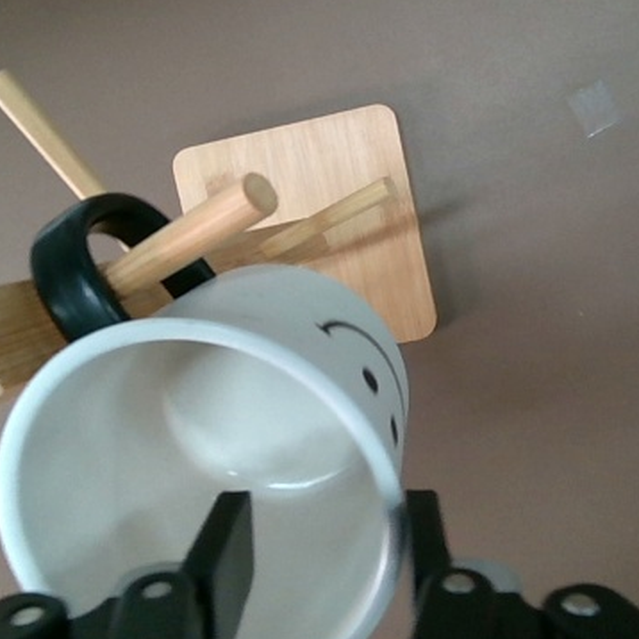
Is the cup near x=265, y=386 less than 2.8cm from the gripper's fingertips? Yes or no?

no

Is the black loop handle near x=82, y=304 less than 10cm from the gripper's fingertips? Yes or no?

yes

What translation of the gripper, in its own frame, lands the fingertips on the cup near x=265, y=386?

left: 2.1cm, up: 2.4cm and forward: 4.4cm

